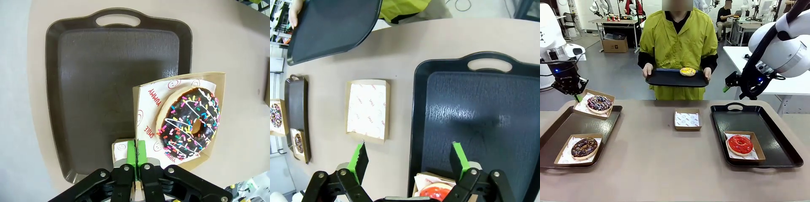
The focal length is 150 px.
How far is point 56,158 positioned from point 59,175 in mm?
63

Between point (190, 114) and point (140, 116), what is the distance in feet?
0.174

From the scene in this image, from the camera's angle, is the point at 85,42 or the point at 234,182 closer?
the point at 85,42

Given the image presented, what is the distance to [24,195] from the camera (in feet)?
1.291

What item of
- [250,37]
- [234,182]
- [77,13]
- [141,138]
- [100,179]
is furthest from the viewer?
[234,182]

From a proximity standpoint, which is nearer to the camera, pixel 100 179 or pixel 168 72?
pixel 100 179

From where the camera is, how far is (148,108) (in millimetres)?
149

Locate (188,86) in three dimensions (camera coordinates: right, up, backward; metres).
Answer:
(0.058, 0.018, -0.157)

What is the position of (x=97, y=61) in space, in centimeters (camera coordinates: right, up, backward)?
(-7.4, 8.3, -28.9)

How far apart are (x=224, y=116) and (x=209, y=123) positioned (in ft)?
0.747

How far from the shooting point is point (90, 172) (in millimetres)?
359

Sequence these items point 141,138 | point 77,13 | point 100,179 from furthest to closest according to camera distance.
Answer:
point 77,13
point 141,138
point 100,179

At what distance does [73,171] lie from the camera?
355mm

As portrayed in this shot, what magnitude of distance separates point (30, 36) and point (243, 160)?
70.7cm

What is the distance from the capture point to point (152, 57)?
29.3 cm

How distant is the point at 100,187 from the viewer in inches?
3.46

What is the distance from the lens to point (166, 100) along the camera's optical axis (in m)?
0.153

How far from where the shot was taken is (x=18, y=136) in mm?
328

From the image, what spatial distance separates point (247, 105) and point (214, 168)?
20.7 centimetres

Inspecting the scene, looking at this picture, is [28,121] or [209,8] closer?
[209,8]

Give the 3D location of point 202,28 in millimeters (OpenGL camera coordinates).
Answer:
(148, 163, -283)

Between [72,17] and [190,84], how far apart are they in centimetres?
24.3

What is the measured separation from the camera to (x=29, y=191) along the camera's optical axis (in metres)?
0.382
